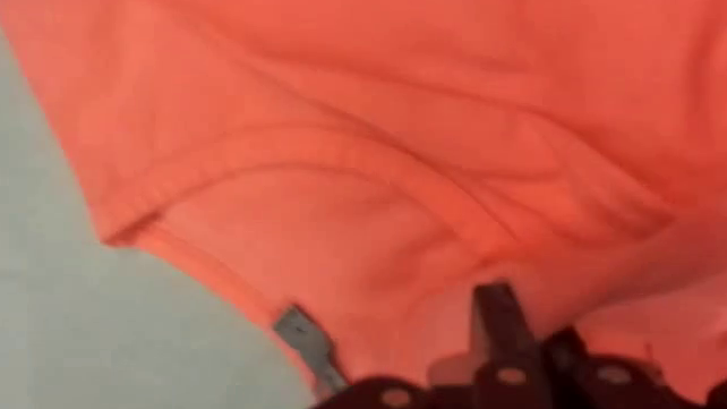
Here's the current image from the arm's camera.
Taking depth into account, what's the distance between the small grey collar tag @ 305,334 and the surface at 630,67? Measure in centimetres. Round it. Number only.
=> 13
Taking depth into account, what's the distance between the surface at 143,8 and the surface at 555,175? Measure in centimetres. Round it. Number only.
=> 13
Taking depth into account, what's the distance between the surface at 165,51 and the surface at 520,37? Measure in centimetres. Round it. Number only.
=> 11
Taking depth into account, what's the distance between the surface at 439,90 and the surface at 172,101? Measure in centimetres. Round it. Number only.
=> 9
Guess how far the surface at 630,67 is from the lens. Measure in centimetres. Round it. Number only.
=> 21
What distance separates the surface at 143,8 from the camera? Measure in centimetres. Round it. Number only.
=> 25
